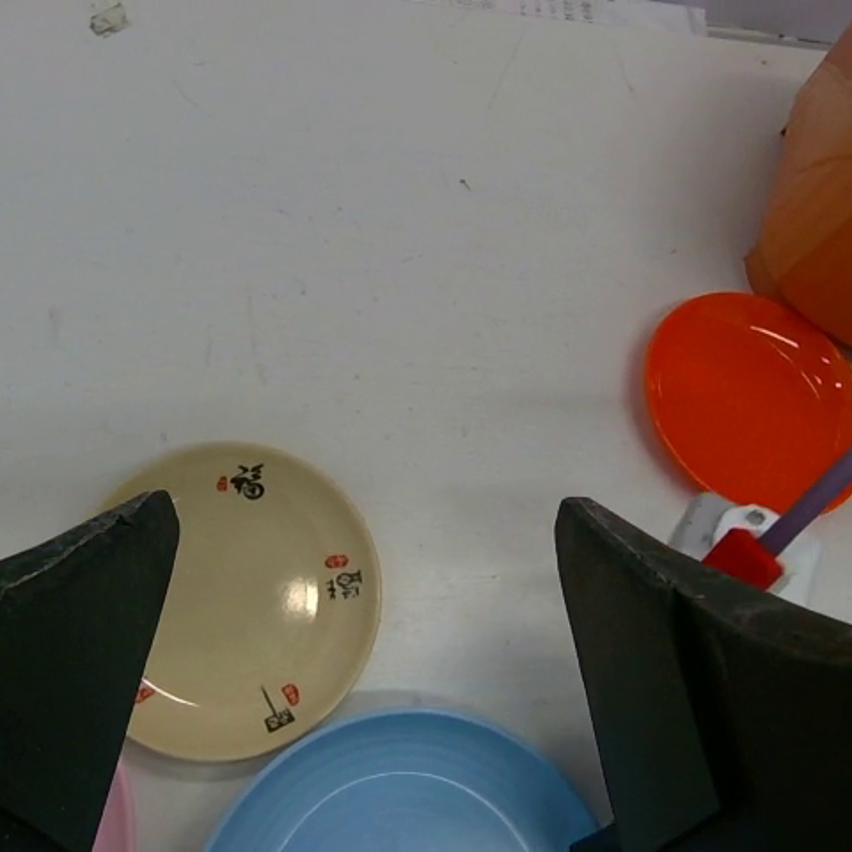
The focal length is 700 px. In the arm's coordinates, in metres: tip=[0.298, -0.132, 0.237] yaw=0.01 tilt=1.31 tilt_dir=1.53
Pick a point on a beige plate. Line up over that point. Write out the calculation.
Beige plate: pixel (272, 604)
Going straight down, the gripper lands at: (293, 639)
Error right in the picture ≈ -0.012 m
Error up in the picture ≈ 0.017 m
Picture right, in the arm's axes = (cos(yaw), sin(yaw)) = (cos(0.01), sin(0.01)) = (1.000, 0.010)
Picture up, in the arm's axes = (-sin(yaw), cos(yaw)) = (-0.010, 1.000)
Move = error right × picture right + error up × picture up = -0.012 × (1.000, 0.010) + 0.017 × (-0.010, 1.000) = (-0.012, 0.017) m
Goal = tip + move = (0.298, -0.132) + (-0.012, 0.017) = (0.286, -0.115) m
Distance to move = √((-0.012)² + 0.017²) = 0.021 m
Lined up to begin with (within 0.02 m)? 0.021 ≥ 0.02, so no
